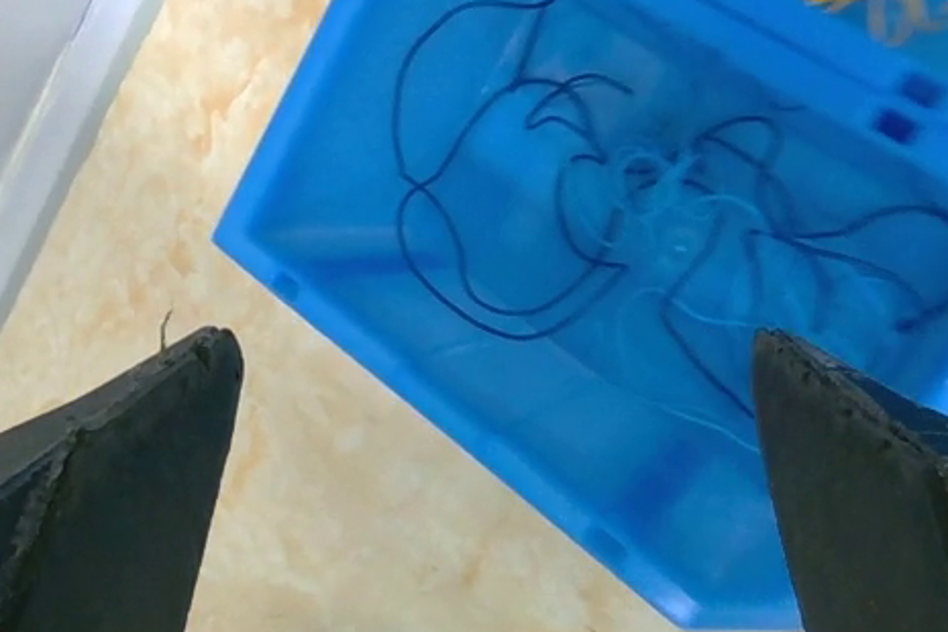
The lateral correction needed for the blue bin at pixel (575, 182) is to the right.
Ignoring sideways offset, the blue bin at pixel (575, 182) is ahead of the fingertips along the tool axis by 0.176 m.
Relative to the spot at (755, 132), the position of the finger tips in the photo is lower.
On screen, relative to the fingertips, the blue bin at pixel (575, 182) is higher.
